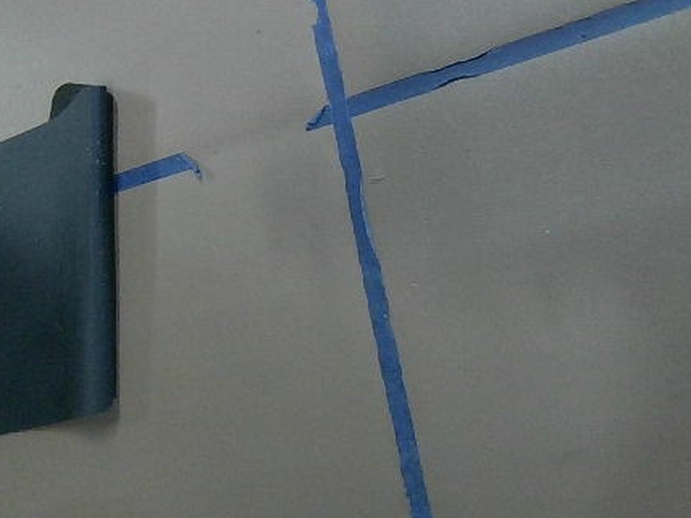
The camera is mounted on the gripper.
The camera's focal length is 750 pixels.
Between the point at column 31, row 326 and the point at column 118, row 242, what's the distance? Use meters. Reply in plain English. Roughly 0.071 m in a straight line.
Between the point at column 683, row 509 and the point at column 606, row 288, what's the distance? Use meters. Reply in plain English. Roughly 0.090 m in a straight line.
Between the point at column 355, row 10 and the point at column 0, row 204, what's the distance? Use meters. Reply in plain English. Roughly 0.235 m in a straight line.
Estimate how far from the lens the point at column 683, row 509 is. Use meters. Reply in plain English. Somewhere near 0.298 m.
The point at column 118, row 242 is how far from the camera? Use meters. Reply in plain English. Close to 0.402 m.
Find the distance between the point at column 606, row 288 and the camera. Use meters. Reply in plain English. The camera is 0.308 m from the point at column 606, row 288.
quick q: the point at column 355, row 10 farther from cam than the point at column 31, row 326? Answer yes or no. No
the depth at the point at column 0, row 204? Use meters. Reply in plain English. 0.429 m from the camera.
